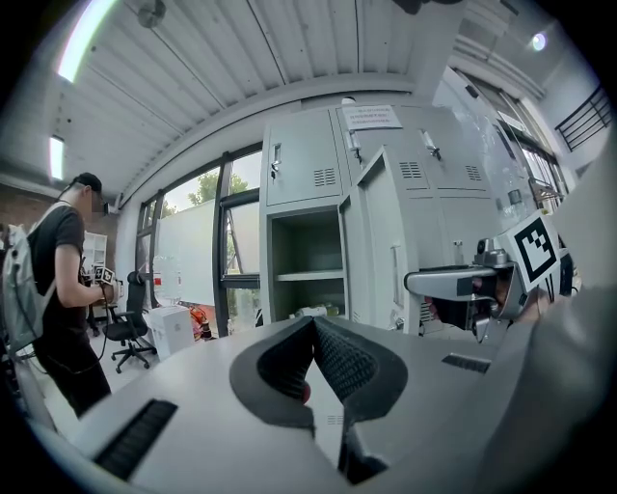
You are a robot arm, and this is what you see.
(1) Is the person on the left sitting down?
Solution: No, the person on the left is standing.
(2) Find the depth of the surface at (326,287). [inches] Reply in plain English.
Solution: The surface at (326,287) lies at roughly 31in from the camera.
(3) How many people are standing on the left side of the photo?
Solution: There is one person standing on the left side.
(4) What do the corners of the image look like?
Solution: The corners are dark, as the wide fisheye view fades to black there.
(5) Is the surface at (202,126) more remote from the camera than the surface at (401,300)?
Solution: Yep.
